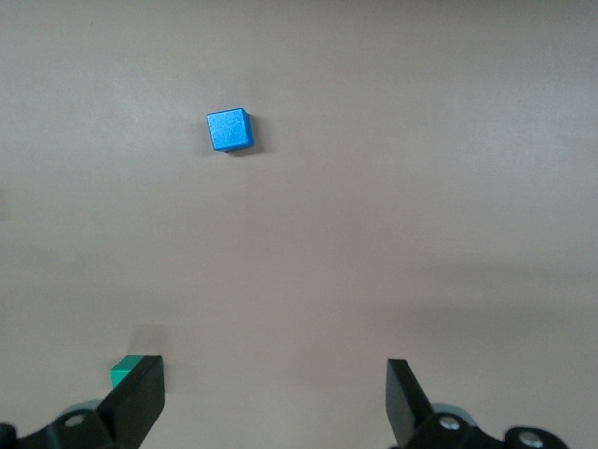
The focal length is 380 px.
**Question:** How far away from the viewer does the surface at x=411, y=45 sit?
**Answer:** Roughly 526 millimeters.

**Question:** Find the depth of the surface at x=127, y=299.
**Answer:** Roughly 602 millimeters.

**Question:** The surface at x=149, y=31 from the surface at x=411, y=45, distance?
**Answer:** Roughly 370 millimeters.

